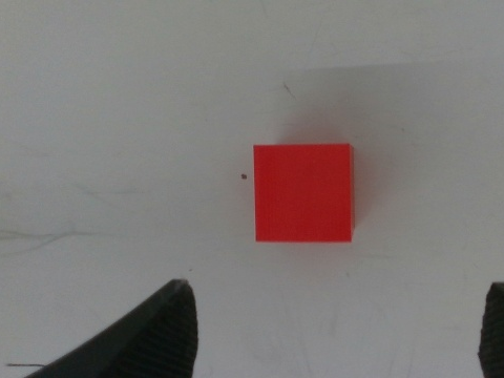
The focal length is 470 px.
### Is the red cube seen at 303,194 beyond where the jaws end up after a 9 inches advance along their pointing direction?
Nope.

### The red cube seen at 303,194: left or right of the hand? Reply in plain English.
For alignment with the red cube seen at 303,194, the direction of travel is left.

